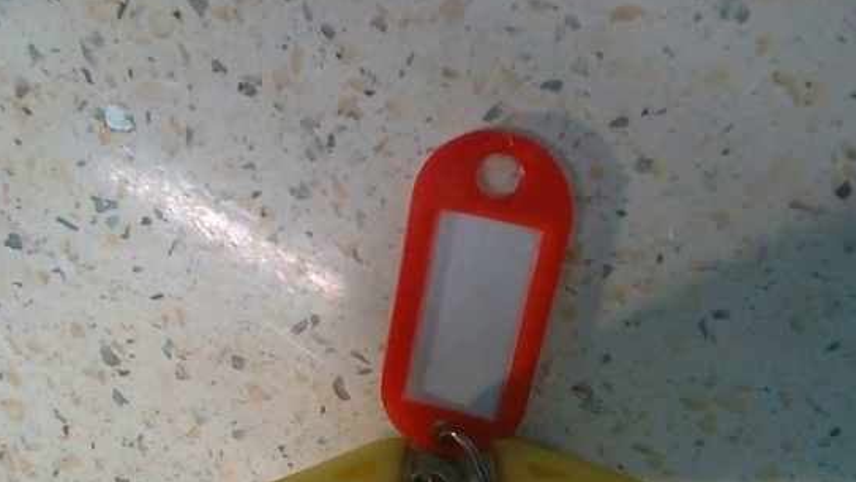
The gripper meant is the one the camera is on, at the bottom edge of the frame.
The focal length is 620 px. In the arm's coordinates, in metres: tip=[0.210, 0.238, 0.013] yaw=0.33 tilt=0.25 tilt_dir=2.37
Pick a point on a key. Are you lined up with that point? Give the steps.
Key: at (479, 278)
Spot straight below the gripper: (451, 463)
Gap right in the picture ≈ 0.004 m
Gap up in the picture ≈ 0.029 m
Picture right, in the arm's axes = (cos(yaw), sin(yaw)) = (cos(0.33), sin(0.33)) = (0.946, 0.324)
Picture up, in the arm's axes = (-sin(yaw), cos(yaw)) = (-0.324, 0.946)
Move = gap right × picture right + gap up × picture up = 0.004 × (0.946, 0.324) + 0.029 × (-0.324, 0.946) = (-0.006, 0.029) m
Target = tip + move = (0.210, 0.238) + (-0.006, 0.029) = (0.204, 0.267) m
Length of the move = √((-0.006)² + 0.029²) = 0.030 m
Lined up (within 0.02 m)? 0.030 ≥ 0.02, so no
